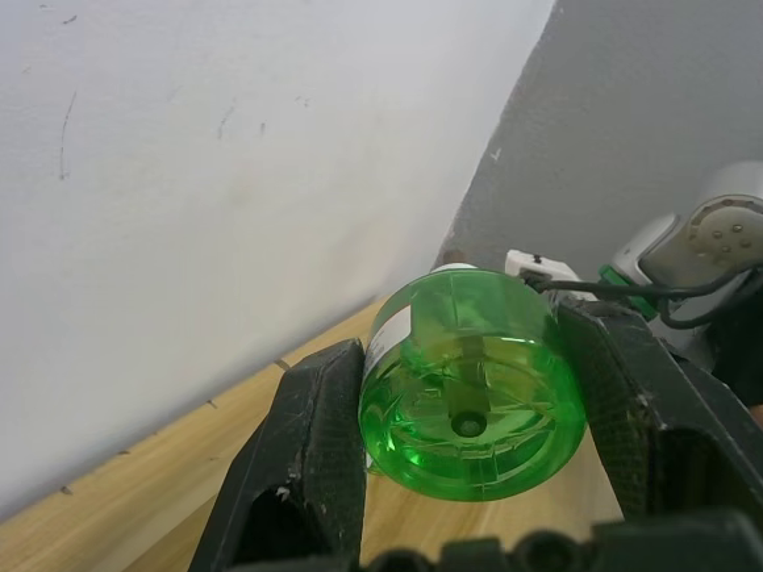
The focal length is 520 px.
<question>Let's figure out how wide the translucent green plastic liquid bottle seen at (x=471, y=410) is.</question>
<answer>approximately 3.8 centimetres</answer>
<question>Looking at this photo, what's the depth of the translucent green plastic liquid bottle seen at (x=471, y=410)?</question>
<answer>approximately 9.5 centimetres</answer>
